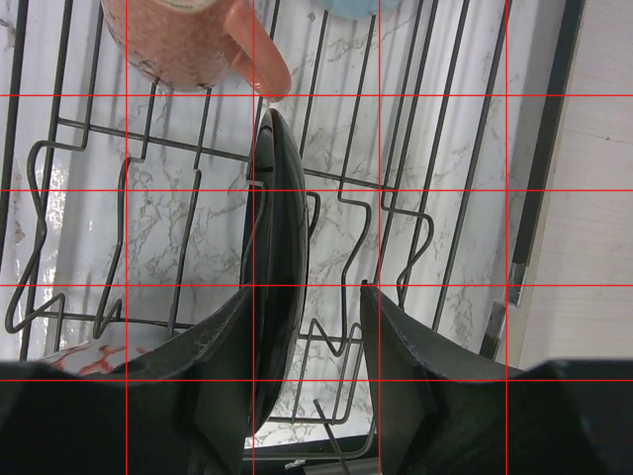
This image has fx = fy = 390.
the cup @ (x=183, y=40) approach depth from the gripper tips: 79 millimeters
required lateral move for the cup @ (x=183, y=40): Left
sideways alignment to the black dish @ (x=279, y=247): Left: 10 millimeters
